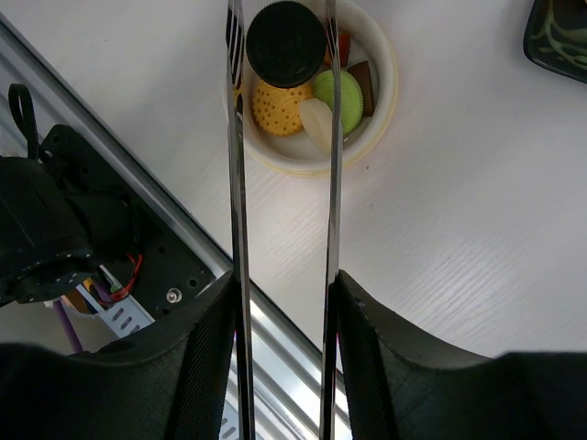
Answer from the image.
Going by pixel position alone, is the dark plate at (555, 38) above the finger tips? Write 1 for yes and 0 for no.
1.
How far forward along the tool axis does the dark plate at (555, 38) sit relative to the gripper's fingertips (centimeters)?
Something like 14.9 cm.
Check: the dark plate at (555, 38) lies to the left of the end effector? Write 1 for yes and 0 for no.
0
